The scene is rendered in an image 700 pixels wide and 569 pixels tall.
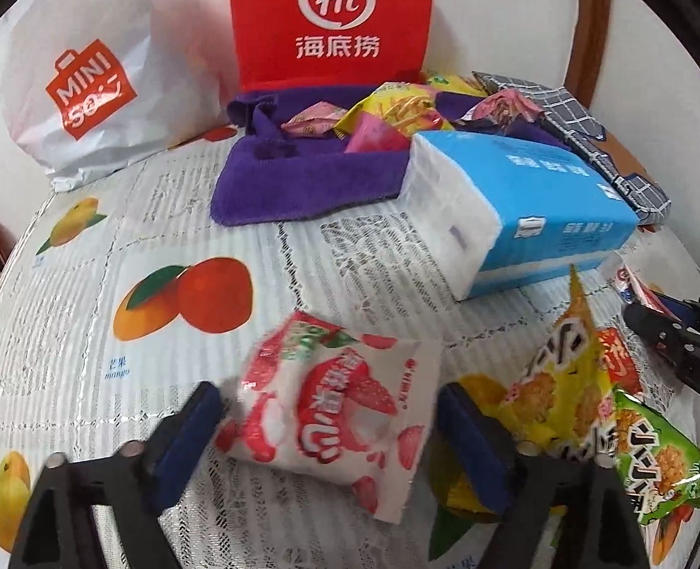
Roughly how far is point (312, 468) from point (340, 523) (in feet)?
0.083

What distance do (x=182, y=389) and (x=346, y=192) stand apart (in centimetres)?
14.1

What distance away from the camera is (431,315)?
0.143 metres

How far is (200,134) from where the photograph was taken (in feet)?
0.948

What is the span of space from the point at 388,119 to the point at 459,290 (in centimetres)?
12.8

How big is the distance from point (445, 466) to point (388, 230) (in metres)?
0.132

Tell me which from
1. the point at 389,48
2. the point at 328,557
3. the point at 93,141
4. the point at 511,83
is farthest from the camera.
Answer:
the point at 511,83

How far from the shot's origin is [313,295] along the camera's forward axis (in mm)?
148

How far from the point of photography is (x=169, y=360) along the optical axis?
11.8 centimetres

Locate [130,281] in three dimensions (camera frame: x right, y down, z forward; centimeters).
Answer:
(-12.9, -0.4, 14.7)

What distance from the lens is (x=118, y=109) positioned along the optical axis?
199mm

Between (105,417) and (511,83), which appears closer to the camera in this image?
(105,417)

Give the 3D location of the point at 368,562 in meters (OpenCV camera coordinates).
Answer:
(0.009, 0.092, 0.070)

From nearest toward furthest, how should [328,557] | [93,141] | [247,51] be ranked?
1. [328,557]
2. [93,141]
3. [247,51]

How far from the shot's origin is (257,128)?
8.58 inches

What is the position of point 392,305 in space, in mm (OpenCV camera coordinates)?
(21, 10, 146)

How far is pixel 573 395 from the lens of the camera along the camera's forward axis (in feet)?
0.230

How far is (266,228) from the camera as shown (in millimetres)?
179

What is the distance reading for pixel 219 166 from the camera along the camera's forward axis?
23.4 cm

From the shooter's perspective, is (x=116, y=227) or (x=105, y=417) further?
(x=116, y=227)

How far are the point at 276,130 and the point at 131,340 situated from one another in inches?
7.41

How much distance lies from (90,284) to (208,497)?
154 millimetres

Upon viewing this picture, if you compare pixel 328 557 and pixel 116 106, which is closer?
pixel 328 557
